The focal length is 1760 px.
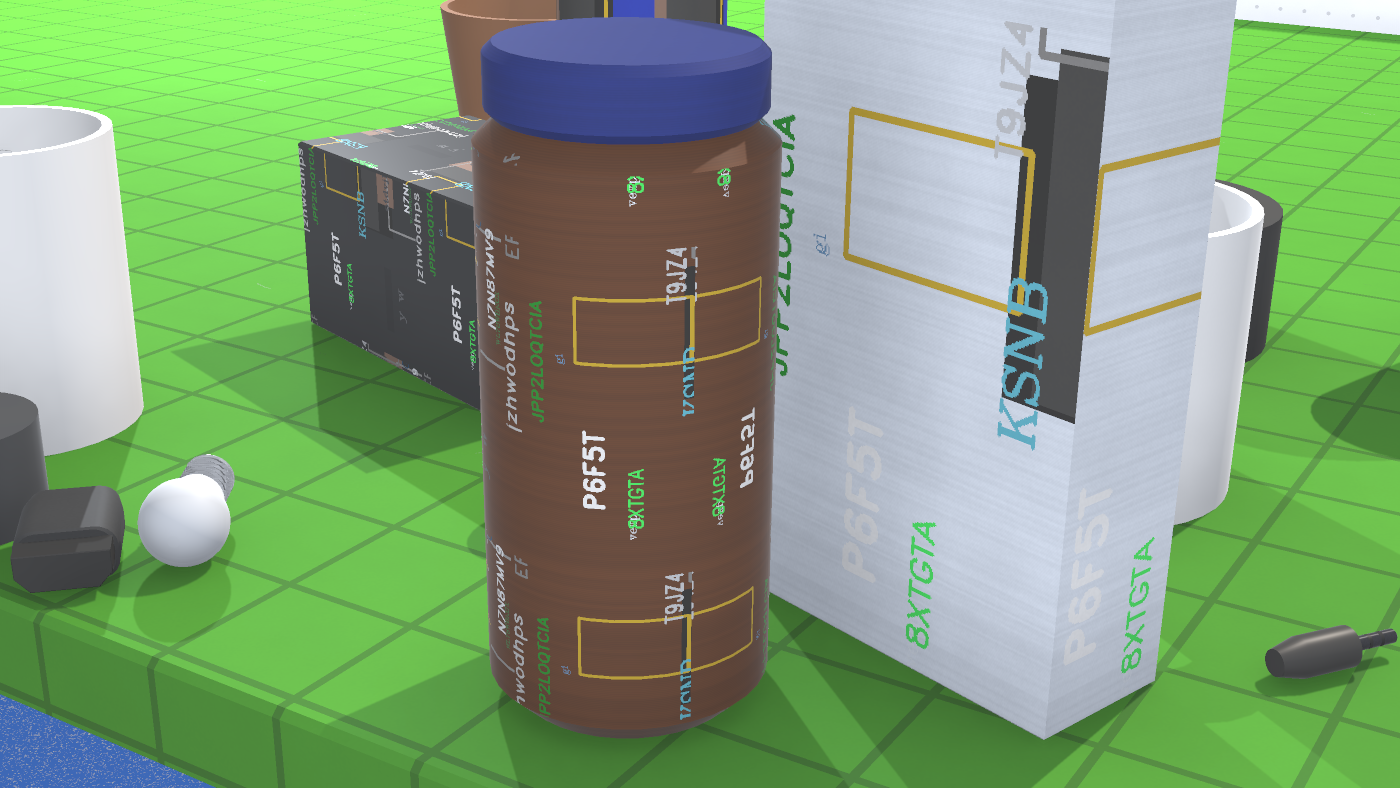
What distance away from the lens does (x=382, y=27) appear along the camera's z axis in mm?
1211

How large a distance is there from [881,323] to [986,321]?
31 mm

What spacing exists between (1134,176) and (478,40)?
0.432 metres

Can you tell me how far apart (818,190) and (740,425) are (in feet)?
0.218

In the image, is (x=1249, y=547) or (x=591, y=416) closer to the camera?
(x=591, y=416)

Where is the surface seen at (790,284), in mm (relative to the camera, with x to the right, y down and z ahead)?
(21, -26, 412)

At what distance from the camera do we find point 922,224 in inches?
14.76

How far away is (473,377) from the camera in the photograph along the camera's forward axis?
55.5cm

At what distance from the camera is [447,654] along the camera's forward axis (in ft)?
1.362

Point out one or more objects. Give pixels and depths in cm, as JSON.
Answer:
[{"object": "jar", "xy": [627, 367], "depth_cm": 34.5}, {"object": "plug", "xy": [68, 539], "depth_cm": 44.1}]

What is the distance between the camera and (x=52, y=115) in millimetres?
546

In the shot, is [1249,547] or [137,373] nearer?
[1249,547]

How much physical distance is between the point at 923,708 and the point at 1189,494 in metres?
0.130

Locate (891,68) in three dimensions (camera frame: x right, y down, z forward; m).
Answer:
(0.040, -0.069, 0.372)

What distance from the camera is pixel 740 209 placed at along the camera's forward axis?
0.343m

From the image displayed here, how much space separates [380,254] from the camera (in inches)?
22.95

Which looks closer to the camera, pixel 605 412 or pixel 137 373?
pixel 605 412

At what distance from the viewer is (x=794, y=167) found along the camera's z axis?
15.81 inches
